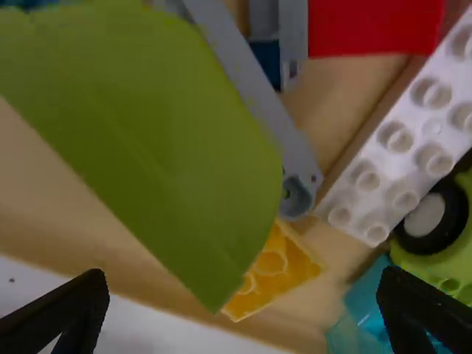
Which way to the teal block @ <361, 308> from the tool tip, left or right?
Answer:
Right.
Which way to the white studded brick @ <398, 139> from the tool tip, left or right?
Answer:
Right.
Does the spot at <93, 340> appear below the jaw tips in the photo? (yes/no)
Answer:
Yes.
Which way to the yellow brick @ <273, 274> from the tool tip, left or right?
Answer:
Right.
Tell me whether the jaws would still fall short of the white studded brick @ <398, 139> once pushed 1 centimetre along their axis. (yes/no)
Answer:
Yes.
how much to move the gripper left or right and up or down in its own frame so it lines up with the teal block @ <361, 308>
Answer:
53 mm right, 36 mm down.
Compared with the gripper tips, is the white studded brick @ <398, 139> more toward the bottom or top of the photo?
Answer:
Top.
